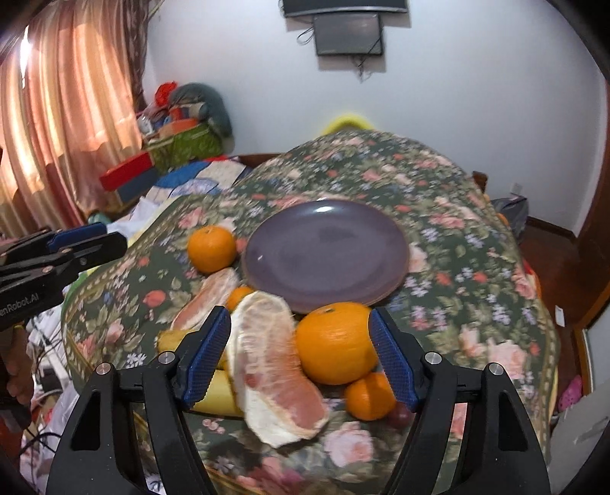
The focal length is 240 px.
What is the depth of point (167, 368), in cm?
6.4
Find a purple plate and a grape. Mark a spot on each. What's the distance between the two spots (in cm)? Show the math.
Purple plate: pixel (328, 251), depth ≈ 28.1 cm
Grape: pixel (400, 413), depth ≈ 12.4 cm
Gap in the image plane ≈ 11.8 cm
Depth gap = 28.1 − 12.4 = 15.7 cm
Straight-line distance = √(gap in the image plane² + depth gap²) = √(11.8² + 15.7²) = 19.6 cm
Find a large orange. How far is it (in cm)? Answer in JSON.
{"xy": [336, 345], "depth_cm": 14.1}
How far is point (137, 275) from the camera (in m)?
0.269
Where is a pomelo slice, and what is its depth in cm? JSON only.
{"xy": [206, 301], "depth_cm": 21.5}
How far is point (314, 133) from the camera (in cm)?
143.3
